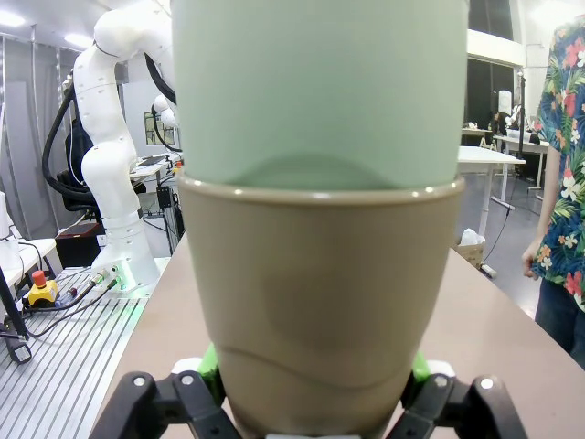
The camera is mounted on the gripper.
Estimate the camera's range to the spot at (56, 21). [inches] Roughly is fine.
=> That's 99in.
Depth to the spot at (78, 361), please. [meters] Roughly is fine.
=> The camera is 0.54m from the spot at (78, 361).
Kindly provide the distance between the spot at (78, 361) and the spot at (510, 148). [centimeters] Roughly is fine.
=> 484cm or so.
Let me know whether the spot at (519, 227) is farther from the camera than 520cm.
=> no
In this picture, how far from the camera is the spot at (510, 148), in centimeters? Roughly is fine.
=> The depth is 367cm.
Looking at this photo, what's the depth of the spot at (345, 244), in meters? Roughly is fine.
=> Estimated at 0.06m.
